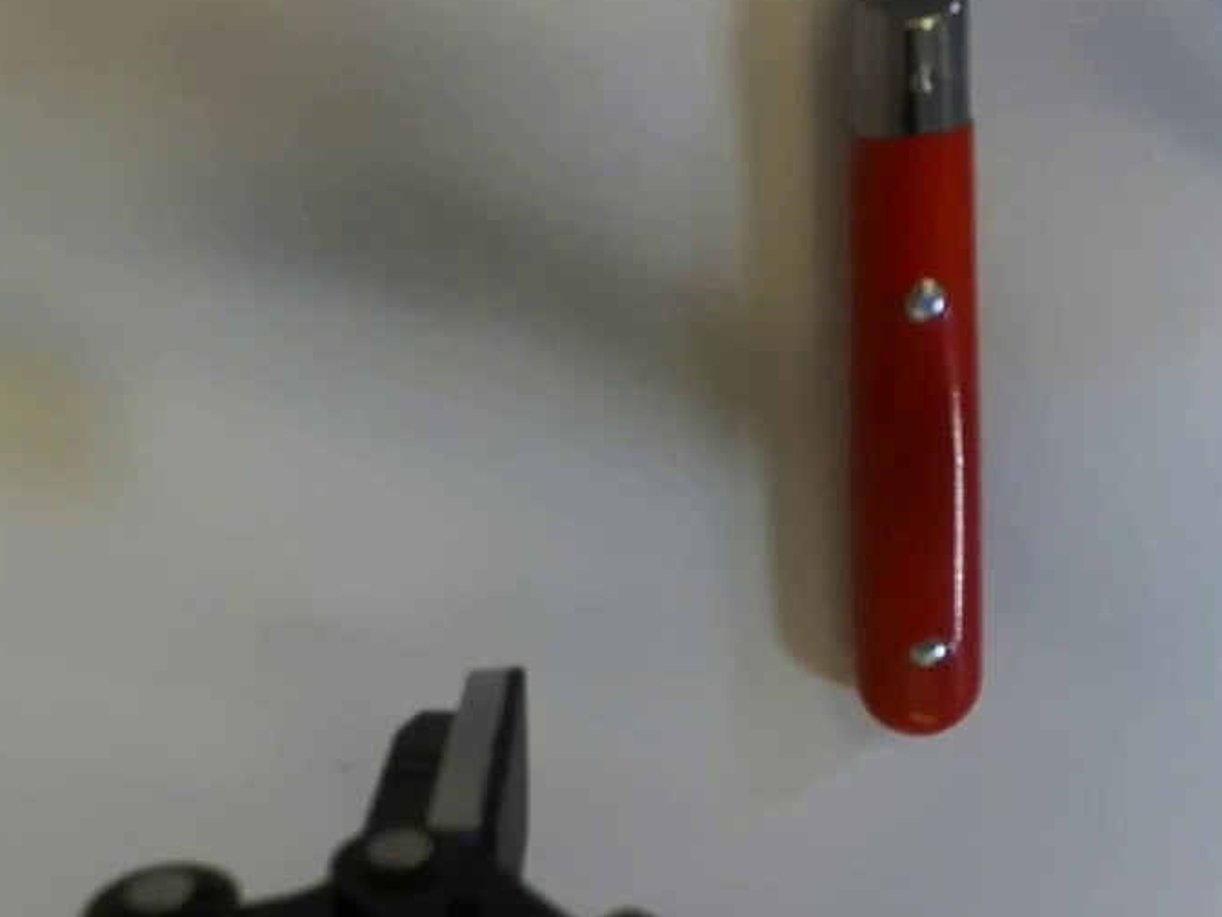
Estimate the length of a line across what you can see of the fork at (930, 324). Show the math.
True size ≈ 1.6 cm
Edge pixels: (849, 324), (978, 324)
Apparent size = 978 - 849 = 129 px
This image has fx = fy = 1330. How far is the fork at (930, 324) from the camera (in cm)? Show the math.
Distance = focal length × true size / apparent size = 1330 × 1.6 / 129 = 16.5 cm
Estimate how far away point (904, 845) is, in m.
0.217
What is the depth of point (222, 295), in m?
0.176
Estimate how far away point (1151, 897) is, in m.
0.224
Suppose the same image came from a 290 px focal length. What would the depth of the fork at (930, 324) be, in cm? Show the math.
Distance = focal length × true size / apparent size = 290 × 1.6 / 129 = 3.6 cm
